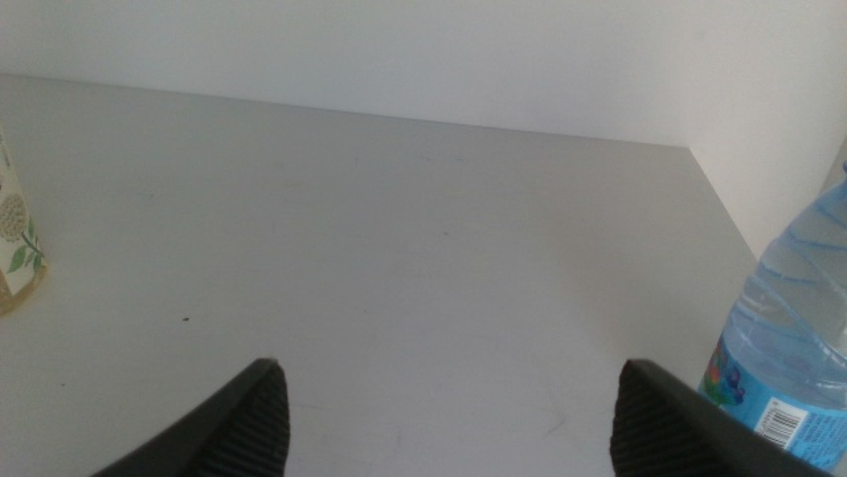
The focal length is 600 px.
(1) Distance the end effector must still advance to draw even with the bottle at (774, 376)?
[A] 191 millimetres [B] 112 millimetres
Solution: B
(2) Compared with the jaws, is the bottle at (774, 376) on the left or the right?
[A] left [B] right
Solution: B
